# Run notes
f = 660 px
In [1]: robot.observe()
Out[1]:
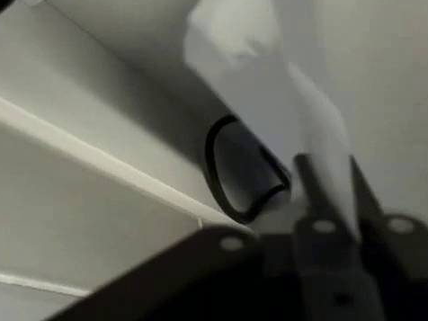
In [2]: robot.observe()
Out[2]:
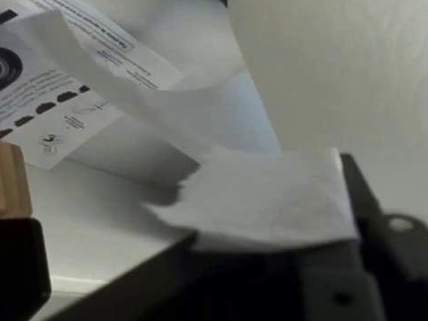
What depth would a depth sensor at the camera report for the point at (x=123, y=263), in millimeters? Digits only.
525

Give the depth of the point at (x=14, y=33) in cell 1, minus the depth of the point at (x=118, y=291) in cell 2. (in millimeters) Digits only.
327

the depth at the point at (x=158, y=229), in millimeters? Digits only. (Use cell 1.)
565

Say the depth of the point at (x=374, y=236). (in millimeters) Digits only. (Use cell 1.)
126

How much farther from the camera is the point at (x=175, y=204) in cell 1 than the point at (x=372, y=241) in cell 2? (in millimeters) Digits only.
480

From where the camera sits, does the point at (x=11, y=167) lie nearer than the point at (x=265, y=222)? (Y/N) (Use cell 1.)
Y

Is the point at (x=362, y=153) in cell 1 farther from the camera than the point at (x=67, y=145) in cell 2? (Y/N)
N

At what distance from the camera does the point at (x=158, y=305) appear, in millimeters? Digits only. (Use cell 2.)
102

